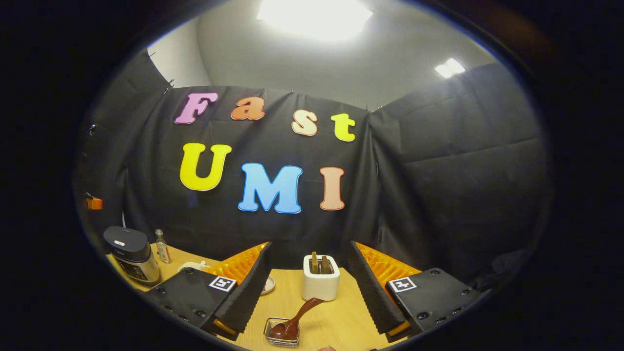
* **pixel (338, 149) ↔ the white toaster located at (320, 280) distance:** 932 millimeters
* **pixel (258, 117) depth value:** 953 millimeters
* **the white toaster located at (320, 280) z-depth:** 398 millimeters
* **pixel (316, 162) distance from viewpoint:** 1019 millimeters
* **pixel (193, 150)/pixel (442, 162) closer to camera:** pixel (442, 162)
* **closer: pixel (400, 255) or pixel (294, 155):** pixel (400, 255)
